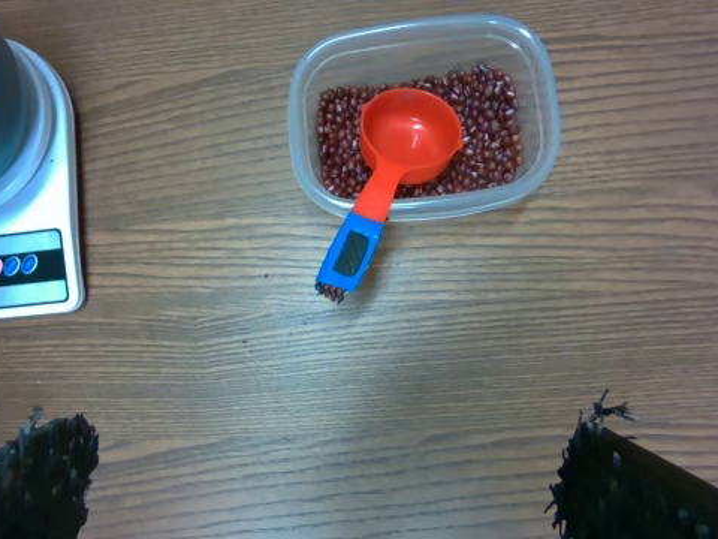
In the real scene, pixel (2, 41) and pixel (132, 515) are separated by 0.345 m, point to point.
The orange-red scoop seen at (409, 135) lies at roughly 0.335 m from the camera.
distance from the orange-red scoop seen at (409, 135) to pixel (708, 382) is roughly 0.265 m
